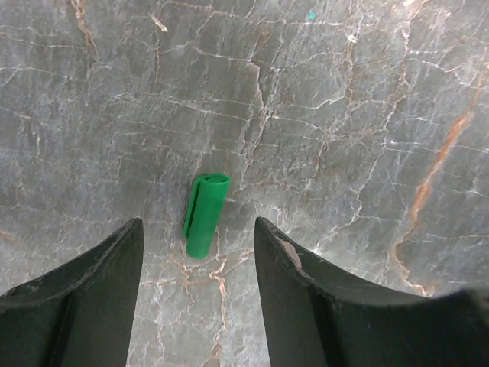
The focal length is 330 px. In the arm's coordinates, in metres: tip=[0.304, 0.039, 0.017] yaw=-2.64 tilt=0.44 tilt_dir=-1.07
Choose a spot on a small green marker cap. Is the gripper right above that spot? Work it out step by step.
Small green marker cap: pixel (209, 186)
Spot straight below the gripper: (198, 226)
Gap right in the image: about 0.005 m
Gap up in the image: about 0.020 m
Image right, in the arm's axes = (cos(yaw), sin(yaw)) = (cos(-2.64), sin(-2.64)) = (-0.877, -0.481)
Image up, in the arm's axes = (-sin(yaw), cos(yaw)) = (0.481, -0.877)
Move = gap right * image right + gap up * image up = 0.005 * (-0.877, -0.481) + 0.020 * (0.481, -0.877) = (0.005, -0.020) m
Goal = tip + move = (0.304, 0.039) + (0.005, -0.020) = (0.309, 0.019) m
Length of the move = sqrt(0.005^2 + (-0.020)^2) = 0.021 m
Lined up (within 0.02 m)? 0.021 >= 0.02, so no
